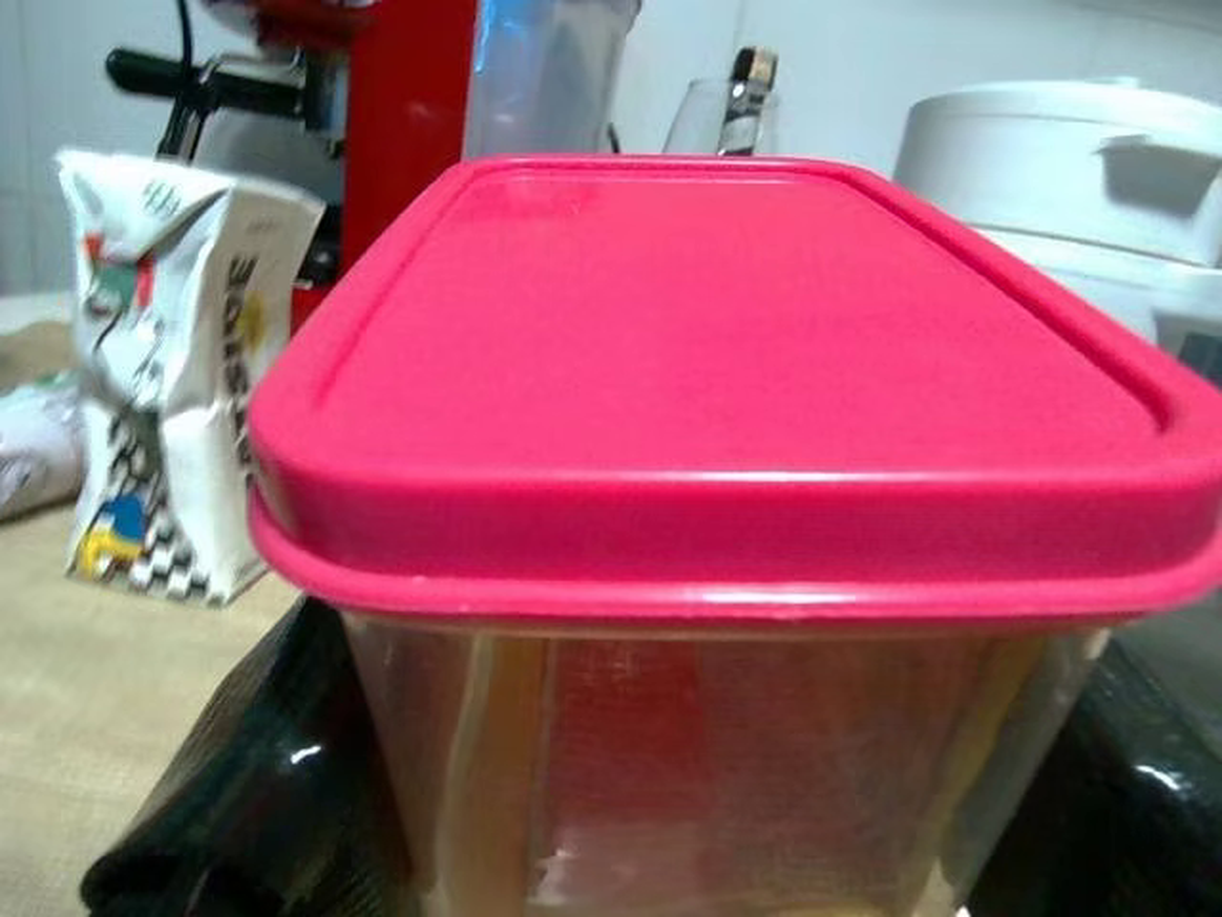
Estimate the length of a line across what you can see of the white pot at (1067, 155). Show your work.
Actual size ≈ 7.2 cm
Edges: (1054, 233), (1080, 83)
Apparent size = √((1080 - 1054)² + (233 - 83)²) = 152 px
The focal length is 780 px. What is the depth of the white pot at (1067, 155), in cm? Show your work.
Distance from the camera = focal length × actual size / apparent size = 780 × 7.2 / 152 = 36.9 cm
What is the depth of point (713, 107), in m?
0.541
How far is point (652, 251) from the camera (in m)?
0.073
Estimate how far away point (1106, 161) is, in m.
0.378
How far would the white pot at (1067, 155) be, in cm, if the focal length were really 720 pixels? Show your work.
Distance from the camera = focal length × actual size / apparent size = 720 × 7.2 / 152 = 34.1 cm
